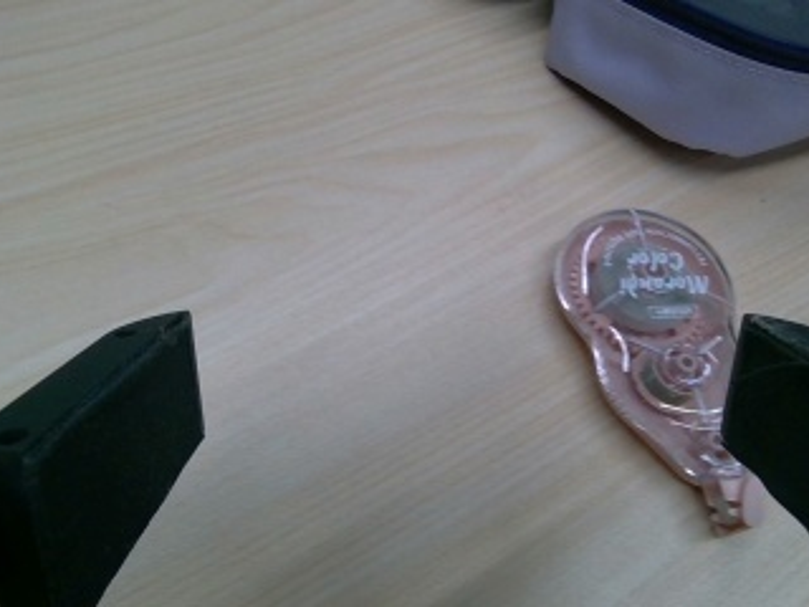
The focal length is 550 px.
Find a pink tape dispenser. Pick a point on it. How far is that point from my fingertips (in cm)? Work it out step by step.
Where the fingertips would meet: at (461, 340), depth ≈ 11.4 cm
Pink tape dispenser: at (653, 350), depth ≈ 14.8 cm
Ahead = object depth - fingertip depth = 14.8 - 11.4 = 3.4 cm
Right of the fingertips ≈ 5.5 cm
Down from the fingertips ≈ 0.5 cm
Straight-line distance = √(ahead² + right² + down²) = √(3.4² + 5.5² + 0.5²) = 6.5 cm
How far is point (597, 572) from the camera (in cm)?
12.6
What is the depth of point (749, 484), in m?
0.134
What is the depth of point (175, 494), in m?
0.129
